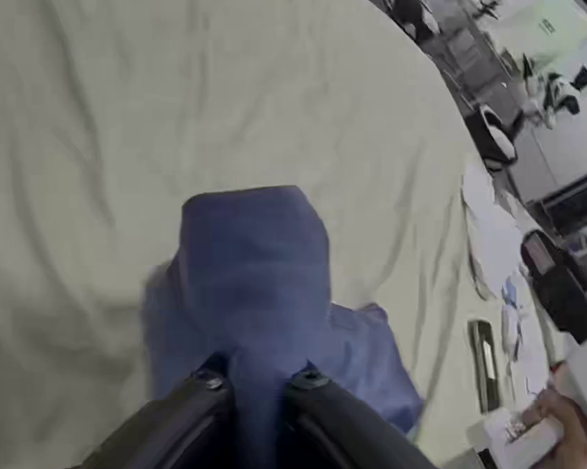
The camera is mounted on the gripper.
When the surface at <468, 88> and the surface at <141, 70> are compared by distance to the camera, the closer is the surface at <141, 70>.
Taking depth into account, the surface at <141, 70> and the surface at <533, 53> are 551.6 cm apart.
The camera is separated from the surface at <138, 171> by 29.2 cm.
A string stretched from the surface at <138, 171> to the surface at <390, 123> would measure 53.3 cm.
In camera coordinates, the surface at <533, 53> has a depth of 423.7 cm.
